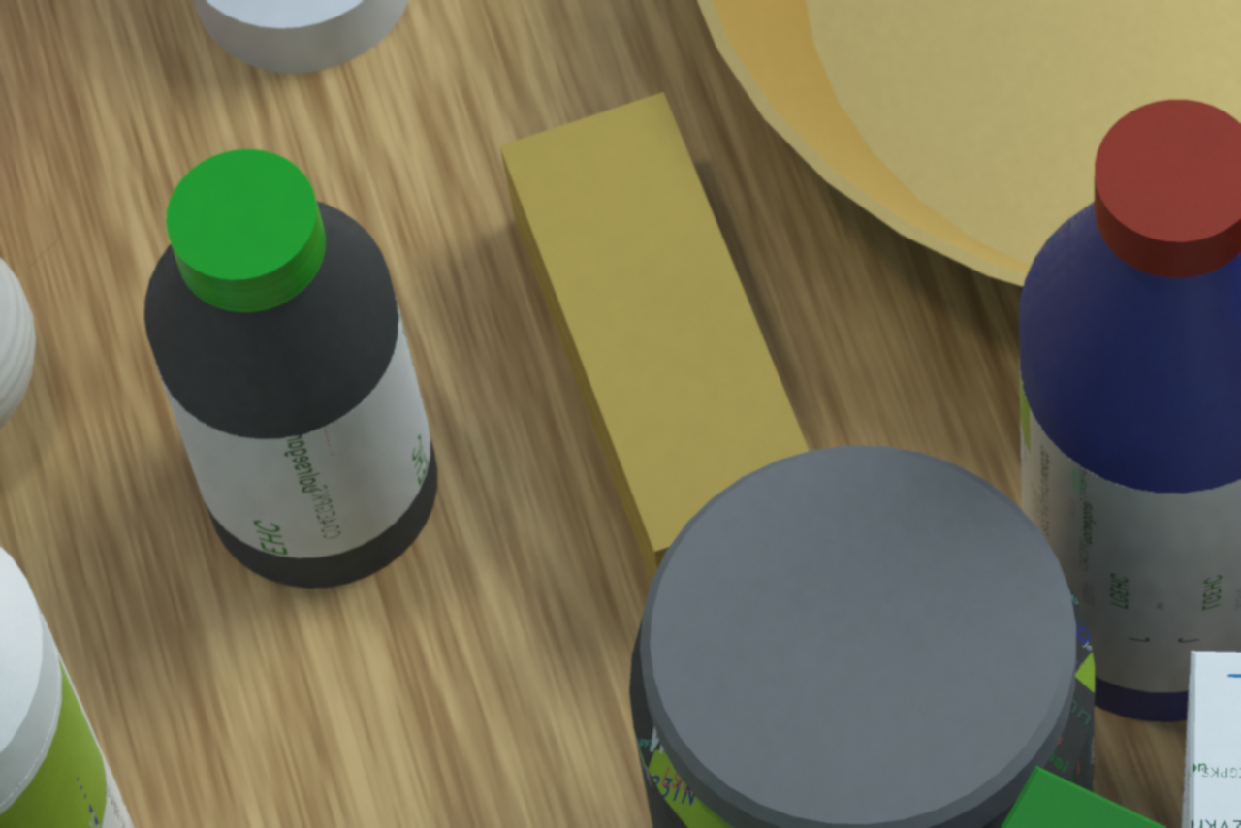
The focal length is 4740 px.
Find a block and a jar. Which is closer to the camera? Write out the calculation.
Block: pixel (649, 313), depth ≈ 101.3 cm
Jar: pixel (858, 652), depth ≈ 87.0 cm
Comparison: 87.0 < 101.3
Closer to the camera: jar
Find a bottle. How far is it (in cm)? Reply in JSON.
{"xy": [1142, 402], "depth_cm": 88.0}
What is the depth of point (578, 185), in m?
1.030
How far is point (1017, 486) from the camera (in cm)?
102.2
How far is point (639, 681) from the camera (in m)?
0.891
